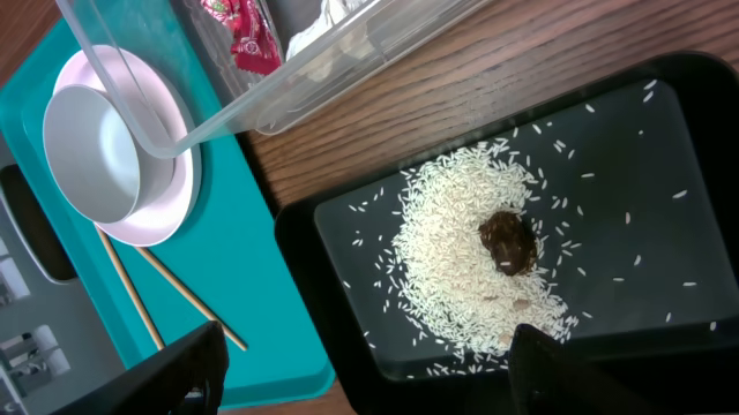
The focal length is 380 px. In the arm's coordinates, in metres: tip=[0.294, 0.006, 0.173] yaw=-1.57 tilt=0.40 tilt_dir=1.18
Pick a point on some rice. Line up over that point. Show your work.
Rice: pixel (460, 293)
Where the gripper would land: (462, 190)
Offset right in the image ~ 0.004 m
Offset up in the image ~ -0.076 m
Image right, in the arm's axes = (cos(yaw), sin(yaw)) = (cos(-1.57), sin(-1.57)) = (0.001, -1.000)
Image up, in the arm's axes = (-sin(yaw), cos(yaw)) = (1.000, 0.001)
Move = offset right * image right + offset up * image up = 0.004 * (0.001, -1.000) + (-0.076) * (1.000, 0.001) = (-0.076, -0.004) m
New position = tip + move = (0.294, 0.006) + (-0.076, -0.004) = (0.218, 0.002) m
Distance to move = sqrt((-0.076)**2 + (-0.004)**2) = 0.076 m
Lined up before the move (within 0.02 m)? 0.076 >= 0.02, so no
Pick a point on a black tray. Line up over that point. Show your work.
Black tray: pixel (655, 352)
Where the gripper would land: (462, 190)
Offset right in the image ~ 0.126 m
Offset up in the image ~ -0.092 m
Image right, in the arm's axes = (cos(yaw), sin(yaw)) = (cos(-1.57), sin(-1.57)) = (0.001, -1.000)
Image up, in the arm's axes = (-sin(yaw), cos(yaw)) = (1.000, 0.001)
Move = offset right * image right + offset up * image up = 0.126 * (0.001, -1.000) + (-0.092) * (1.000, 0.001) = (-0.092, -0.126) m
New position = tip + move = (0.294, 0.006) + (-0.092, -0.126) = (0.202, -0.120) m
Distance to move = sqrt((-0.092)**2 + (-0.126)**2) = 0.156 m
Lined up before the move (within 0.02 m)? 0.156 >= 0.02, so no
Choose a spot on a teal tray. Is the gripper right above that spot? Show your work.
Teal tray: pixel (222, 255)
Where the gripper would land: (462, 190)
Offset right in the image ~ -0.218 m
Offset up in the image ~ -0.084 m
Image right, in the arm's axes = (cos(yaw), sin(yaw)) = (cos(-1.57), sin(-1.57)) = (0.001, -1.000)
Image up, in the arm's axes = (-sin(yaw), cos(yaw)) = (1.000, 0.001)
Move = offset right * image right + offset up * image up = -0.218 * (0.001, -1.000) + (-0.084) * (1.000, 0.001) = (-0.084, 0.218) m
New position = tip + move = (0.294, 0.006) + (-0.084, 0.218) = (0.210, 0.224) m
Distance to move = sqrt((-0.084)**2 + 0.218**2) = 0.234 m
Lined up (within 0.02 m)? 0.234 >= 0.02, so no
